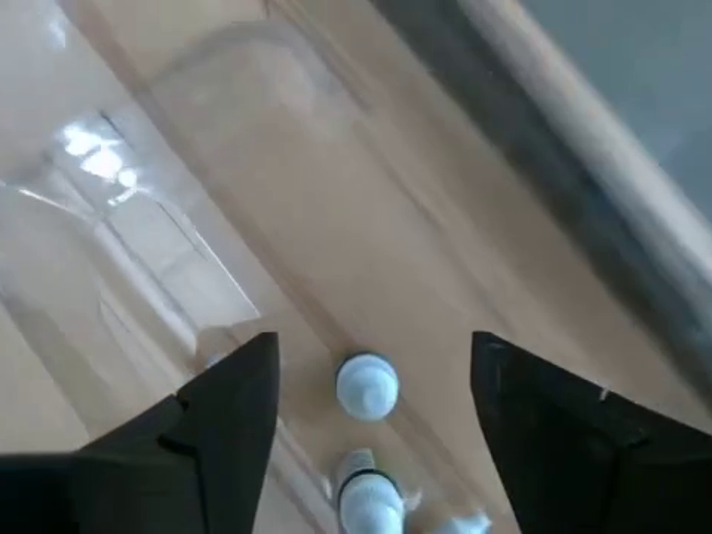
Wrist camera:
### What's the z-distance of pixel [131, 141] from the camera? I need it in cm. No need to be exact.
17cm

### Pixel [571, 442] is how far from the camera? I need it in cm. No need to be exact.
7cm

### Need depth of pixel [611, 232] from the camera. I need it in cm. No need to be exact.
17cm

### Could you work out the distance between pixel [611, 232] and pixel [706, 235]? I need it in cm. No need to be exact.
4cm

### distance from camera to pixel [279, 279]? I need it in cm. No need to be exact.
17cm

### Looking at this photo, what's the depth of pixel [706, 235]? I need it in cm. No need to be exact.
18cm

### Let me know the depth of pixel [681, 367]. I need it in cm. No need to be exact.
18cm

